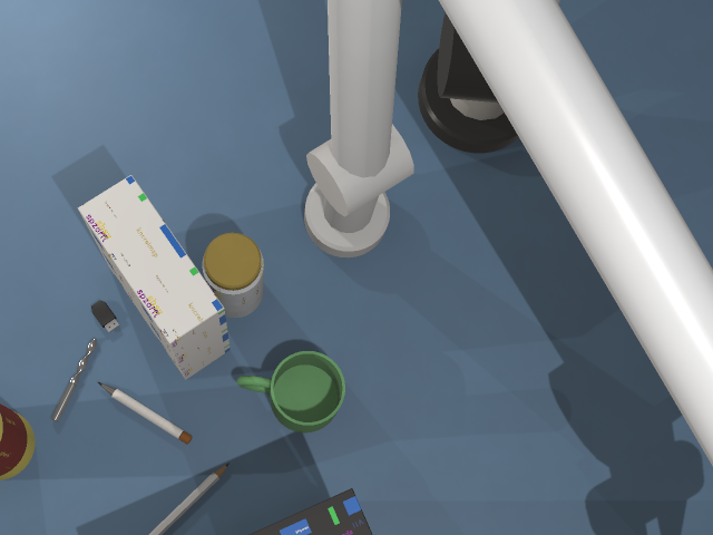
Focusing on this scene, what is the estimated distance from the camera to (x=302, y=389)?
117.8 cm

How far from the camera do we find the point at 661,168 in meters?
1.289

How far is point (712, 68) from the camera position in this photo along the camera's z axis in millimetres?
1330

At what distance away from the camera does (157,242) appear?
986 mm

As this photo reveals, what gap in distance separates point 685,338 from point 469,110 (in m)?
0.662

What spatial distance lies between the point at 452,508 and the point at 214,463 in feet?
0.871

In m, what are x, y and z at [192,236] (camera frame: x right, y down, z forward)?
(-0.189, -0.035, 1.216)

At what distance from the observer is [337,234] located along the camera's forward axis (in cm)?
119.5

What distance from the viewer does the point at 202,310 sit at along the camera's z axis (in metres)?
0.974

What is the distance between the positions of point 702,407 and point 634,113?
0.750m

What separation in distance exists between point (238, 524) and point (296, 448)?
102mm

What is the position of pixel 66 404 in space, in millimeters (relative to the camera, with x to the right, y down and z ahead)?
(-316, 149, 1149)

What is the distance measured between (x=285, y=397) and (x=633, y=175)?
648 mm

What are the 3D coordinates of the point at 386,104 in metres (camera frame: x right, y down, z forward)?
(0.025, -0.141, 0.915)

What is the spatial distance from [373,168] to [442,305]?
0.261 meters

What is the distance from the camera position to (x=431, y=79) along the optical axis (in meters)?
1.254

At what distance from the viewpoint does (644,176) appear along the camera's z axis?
1.992 feet

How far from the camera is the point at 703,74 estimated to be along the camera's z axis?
4.353 feet
